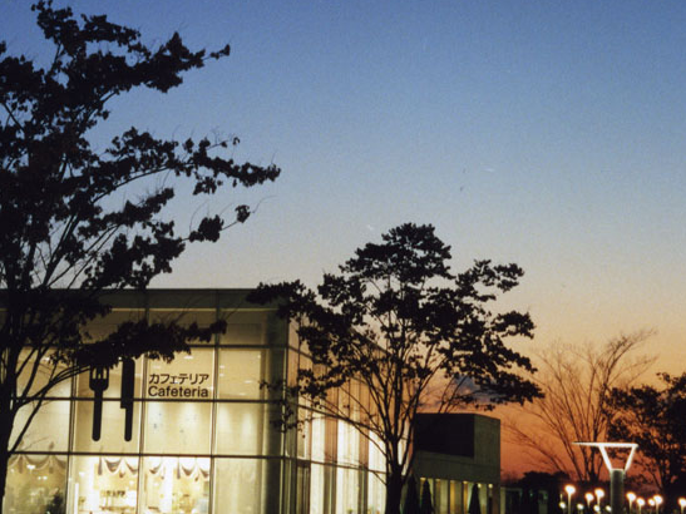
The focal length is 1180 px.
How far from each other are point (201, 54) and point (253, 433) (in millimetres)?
18220

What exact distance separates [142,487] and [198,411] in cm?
281

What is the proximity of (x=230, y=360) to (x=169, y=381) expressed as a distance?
1.98m

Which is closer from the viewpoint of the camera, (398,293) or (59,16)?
(59,16)

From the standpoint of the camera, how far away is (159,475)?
116 feet

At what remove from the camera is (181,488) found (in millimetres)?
35299

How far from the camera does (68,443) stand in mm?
35788

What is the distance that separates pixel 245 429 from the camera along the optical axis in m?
35.5

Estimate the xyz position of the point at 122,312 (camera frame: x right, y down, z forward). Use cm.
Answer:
(-673, 170, 3574)

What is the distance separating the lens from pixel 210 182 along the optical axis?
19.5m

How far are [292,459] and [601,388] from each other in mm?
13399

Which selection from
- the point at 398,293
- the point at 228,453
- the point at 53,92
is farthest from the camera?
the point at 228,453

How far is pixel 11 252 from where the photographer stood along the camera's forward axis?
17.3 m

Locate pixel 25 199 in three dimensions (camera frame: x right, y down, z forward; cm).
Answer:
(-461, -83, 1696)

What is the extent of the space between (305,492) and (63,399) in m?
8.23

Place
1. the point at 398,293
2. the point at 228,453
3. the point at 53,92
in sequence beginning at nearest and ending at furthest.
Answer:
1. the point at 53,92
2. the point at 398,293
3. the point at 228,453

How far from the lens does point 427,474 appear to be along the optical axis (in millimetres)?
55550

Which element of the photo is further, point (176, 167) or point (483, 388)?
point (483, 388)

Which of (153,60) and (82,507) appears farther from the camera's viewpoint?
(82,507)

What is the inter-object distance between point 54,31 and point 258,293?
9760mm

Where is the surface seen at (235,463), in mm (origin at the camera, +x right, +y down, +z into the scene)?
(-3224, 6165, 35180)

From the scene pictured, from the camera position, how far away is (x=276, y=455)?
115ft

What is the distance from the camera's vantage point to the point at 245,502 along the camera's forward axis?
3498 centimetres
